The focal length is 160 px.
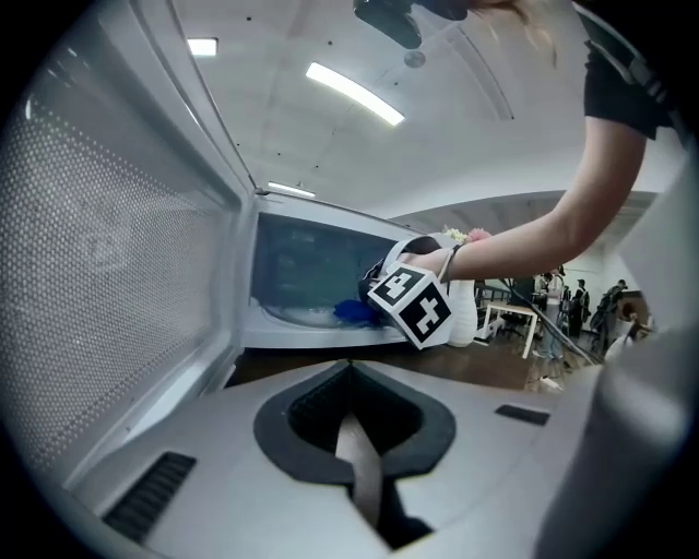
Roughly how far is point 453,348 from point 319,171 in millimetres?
5149

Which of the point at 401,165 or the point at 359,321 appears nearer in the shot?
the point at 359,321

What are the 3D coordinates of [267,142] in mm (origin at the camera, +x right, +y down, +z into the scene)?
(-1949, -3253, 2993)

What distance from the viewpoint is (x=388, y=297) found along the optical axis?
0.18 m

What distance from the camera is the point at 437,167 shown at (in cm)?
233.3

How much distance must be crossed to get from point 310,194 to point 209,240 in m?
5.00

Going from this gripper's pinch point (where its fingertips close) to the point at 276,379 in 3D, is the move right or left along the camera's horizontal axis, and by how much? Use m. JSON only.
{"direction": "left", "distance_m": 0.046}

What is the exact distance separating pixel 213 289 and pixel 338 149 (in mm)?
4297

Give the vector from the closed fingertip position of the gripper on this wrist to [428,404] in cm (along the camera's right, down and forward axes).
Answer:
(2.4, -0.3, -5.7)

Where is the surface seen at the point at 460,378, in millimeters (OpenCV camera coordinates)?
(194, 173, 231)

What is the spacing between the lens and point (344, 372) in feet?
0.31

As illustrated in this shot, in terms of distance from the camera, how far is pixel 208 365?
0.385 feet

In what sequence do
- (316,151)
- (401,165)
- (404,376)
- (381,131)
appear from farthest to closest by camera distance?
(316,151) → (401,165) → (381,131) → (404,376)

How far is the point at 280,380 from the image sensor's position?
2.90 inches

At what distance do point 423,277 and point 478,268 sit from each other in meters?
0.08

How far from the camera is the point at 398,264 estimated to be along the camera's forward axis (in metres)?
0.22

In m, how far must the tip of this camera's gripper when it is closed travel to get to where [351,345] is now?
0.19

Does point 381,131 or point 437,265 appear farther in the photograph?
point 381,131

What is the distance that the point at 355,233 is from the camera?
11.07 inches

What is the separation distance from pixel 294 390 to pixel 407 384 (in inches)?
2.13

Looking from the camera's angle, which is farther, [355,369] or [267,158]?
[267,158]

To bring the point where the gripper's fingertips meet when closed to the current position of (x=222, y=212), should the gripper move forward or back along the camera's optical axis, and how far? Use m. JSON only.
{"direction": "forward", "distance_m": 0.029}

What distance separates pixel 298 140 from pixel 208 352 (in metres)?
4.41

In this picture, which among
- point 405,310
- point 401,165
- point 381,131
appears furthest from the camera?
point 401,165

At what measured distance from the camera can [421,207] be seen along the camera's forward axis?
8.812 feet

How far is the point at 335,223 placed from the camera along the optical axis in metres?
0.26

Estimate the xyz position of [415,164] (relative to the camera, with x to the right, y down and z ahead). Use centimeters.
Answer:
(127.4, -222.6, 267.6)
